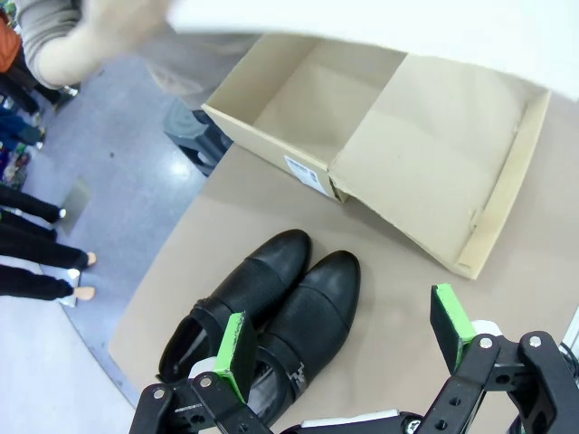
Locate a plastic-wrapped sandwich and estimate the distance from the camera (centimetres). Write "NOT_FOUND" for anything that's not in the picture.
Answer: NOT_FOUND
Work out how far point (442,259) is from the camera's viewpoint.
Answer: 38 cm
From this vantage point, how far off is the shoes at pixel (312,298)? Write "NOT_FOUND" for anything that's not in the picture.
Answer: 39 cm
